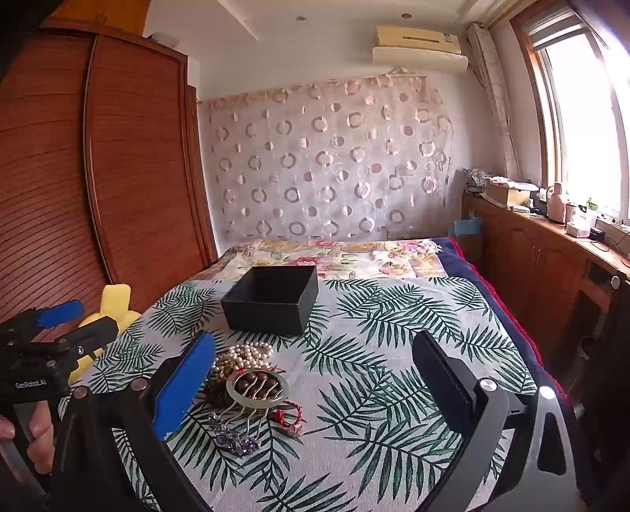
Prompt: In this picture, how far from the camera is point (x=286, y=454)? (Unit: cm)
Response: 17.8 cm

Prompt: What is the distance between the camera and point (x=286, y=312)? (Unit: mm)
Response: 330 mm

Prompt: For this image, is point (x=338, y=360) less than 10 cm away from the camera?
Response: No

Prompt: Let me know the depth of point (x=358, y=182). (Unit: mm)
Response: 2030 mm

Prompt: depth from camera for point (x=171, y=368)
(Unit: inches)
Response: 3.0 in

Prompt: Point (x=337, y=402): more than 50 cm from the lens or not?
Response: No

